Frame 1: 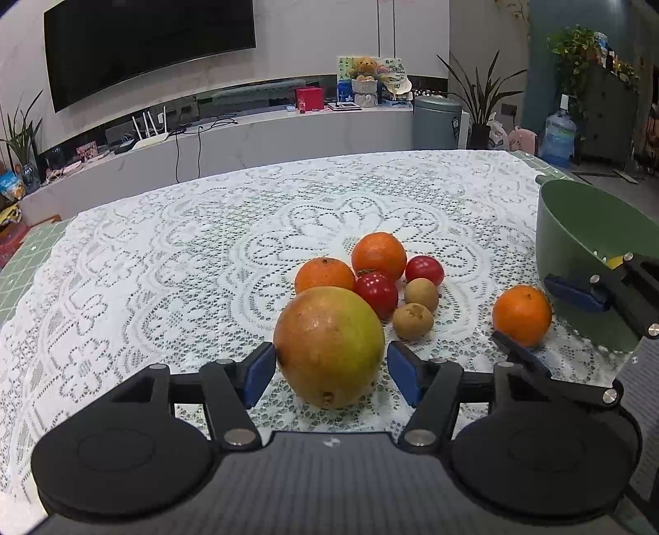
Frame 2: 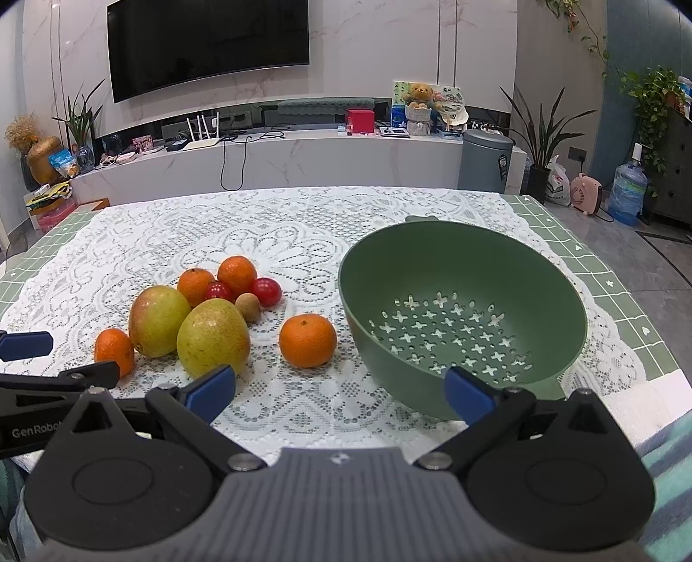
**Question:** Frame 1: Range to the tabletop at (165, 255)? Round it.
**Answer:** 31 centimetres

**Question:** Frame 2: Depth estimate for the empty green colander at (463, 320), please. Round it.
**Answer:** 31 centimetres

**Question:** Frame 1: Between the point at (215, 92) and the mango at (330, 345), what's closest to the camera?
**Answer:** The mango at (330, 345)

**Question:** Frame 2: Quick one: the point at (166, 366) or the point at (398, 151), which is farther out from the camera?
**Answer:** The point at (398, 151)

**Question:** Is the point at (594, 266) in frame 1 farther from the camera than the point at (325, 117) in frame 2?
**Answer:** No

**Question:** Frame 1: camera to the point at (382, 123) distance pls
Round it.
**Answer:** 148 centimetres

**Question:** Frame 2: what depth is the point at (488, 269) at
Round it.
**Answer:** 31 centimetres

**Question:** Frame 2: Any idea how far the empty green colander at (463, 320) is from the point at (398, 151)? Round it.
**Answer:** 143 centimetres

